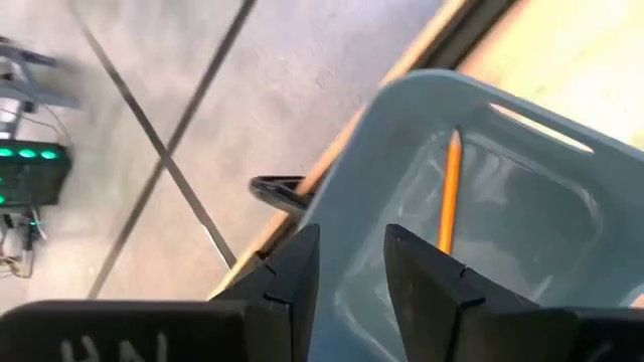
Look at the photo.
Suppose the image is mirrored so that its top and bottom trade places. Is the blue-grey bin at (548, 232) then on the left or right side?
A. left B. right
B. right
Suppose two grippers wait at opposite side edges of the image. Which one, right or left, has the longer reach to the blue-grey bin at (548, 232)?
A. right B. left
B. left
